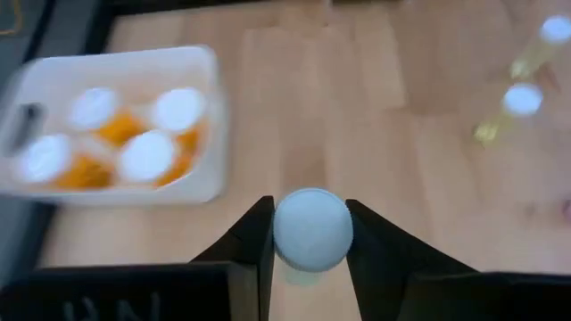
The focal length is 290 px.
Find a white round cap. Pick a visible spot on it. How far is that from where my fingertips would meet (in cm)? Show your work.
Where the fingertips would meet: at (314, 213), depth ≈ 11.0 cm
White round cap: at (312, 218), depth ≈ 9.4 cm
Forward = object depth − fingertip depth = 9.4 − 11.0 = -1.6 cm
Right of the fingertips ≈ -0.2 cm
Down from the fingertips ≈ -0.1 cm
Straight-line distance = √(forward² + right² + down²) = √((-1.6)² + (-0.2)² + (-0.1)²) = 1.6 cm
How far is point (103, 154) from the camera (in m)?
0.31
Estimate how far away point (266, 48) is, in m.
0.36
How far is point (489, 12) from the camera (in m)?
0.35
